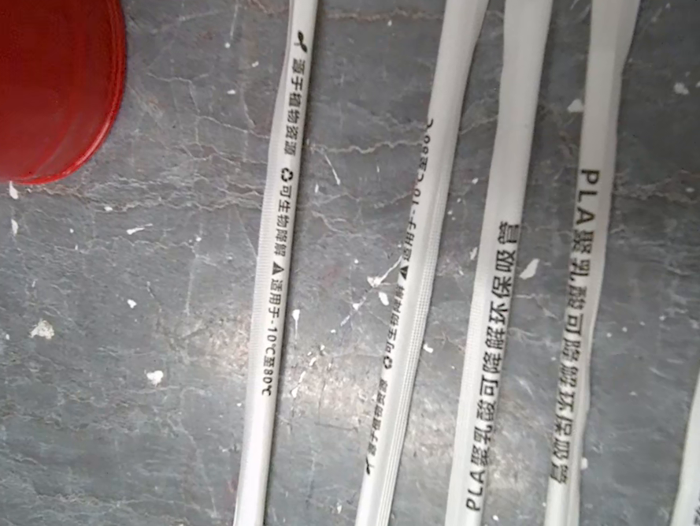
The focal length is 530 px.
<question>I'm trying to tell which is farther from the camera, the spot at (380, 35) or the spot at (154, 124).</question>
<answer>the spot at (154, 124)</answer>
<question>what is distance of the spot at (604, 505) to the camera</question>
<answer>approximately 0.162m</answer>
<question>distance camera the spot at (682, 385)</question>
<answer>approximately 0.148m</answer>
<question>Does the camera see the spot at (471, 172) from a shorter distance than the spot at (605, 18)? Reply YES or NO.</question>
<answer>NO</answer>
<question>Let me know whether the spot at (399, 382) is farther from the camera than 0.4m. Reply YES or NO.</question>
<answer>NO</answer>
<question>Q: distance between the spot at (682, 385) and the spot at (605, 18)?</question>
<answer>approximately 0.100m</answer>
